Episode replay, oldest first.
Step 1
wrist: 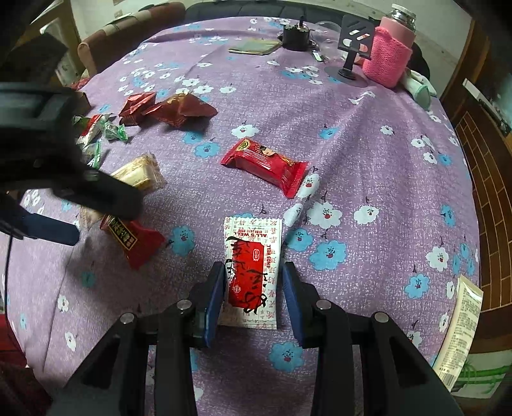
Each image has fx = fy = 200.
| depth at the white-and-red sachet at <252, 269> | 3.9 inches |
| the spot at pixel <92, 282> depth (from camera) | 4.5 inches |
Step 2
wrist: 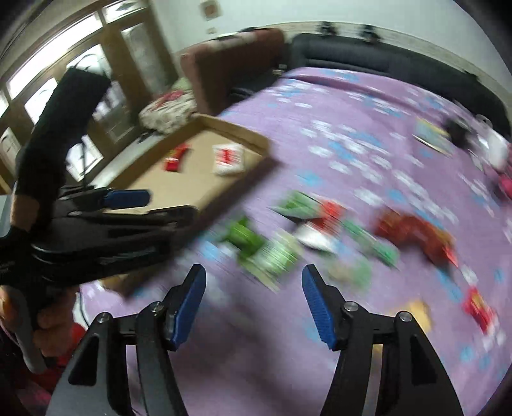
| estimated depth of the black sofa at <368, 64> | 32.6 inches |
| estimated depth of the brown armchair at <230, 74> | 44.6 inches |
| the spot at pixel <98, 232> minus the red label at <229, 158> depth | -8.2 inches |
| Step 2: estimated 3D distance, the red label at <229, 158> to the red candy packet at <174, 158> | 3.9 inches |
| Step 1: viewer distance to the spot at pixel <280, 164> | 5.6 inches |
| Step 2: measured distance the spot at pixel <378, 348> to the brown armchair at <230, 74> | 60.7 inches |
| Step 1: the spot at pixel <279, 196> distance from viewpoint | 5.7 inches |
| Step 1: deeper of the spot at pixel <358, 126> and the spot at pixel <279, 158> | The spot at pixel <358, 126> |
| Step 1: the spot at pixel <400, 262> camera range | 4.7 inches |
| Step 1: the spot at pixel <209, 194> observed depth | 5.9 inches |
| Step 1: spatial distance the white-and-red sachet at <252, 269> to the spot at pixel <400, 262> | 4.6 inches |
